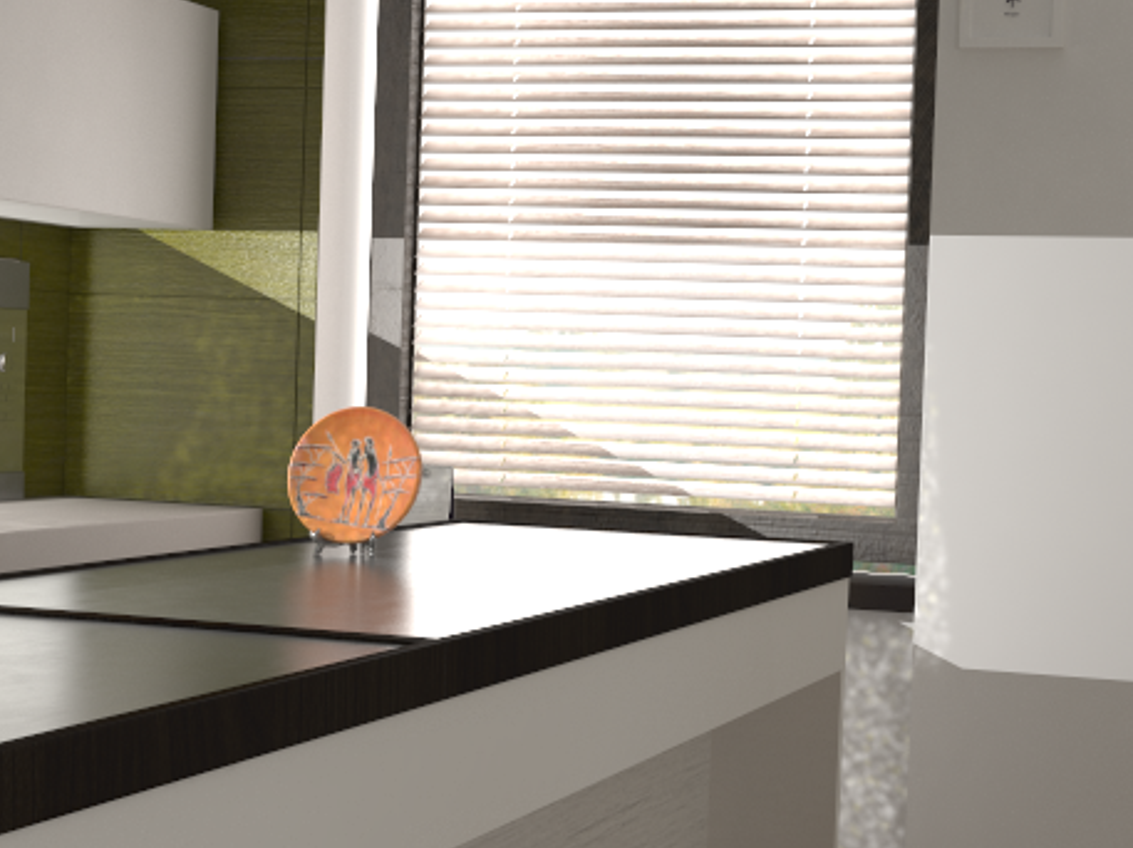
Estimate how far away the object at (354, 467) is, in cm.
286.5
